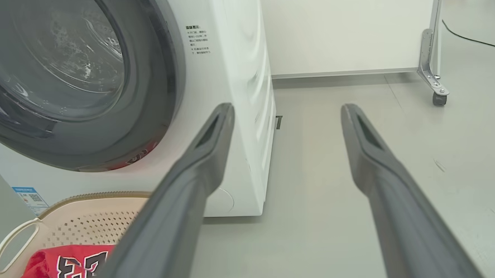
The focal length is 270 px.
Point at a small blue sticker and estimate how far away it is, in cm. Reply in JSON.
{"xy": [27, 193], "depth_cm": 60.9}
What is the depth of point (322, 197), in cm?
65.5
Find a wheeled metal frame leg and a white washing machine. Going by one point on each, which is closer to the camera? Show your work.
Wheeled metal frame leg: at (441, 91), depth ≈ 88.0 cm
White washing machine: at (91, 29), depth ≈ 41.9 cm
Comparison: 41.9 < 88.0
Closer: white washing machine
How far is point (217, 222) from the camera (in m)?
0.626
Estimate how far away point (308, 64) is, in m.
1.028
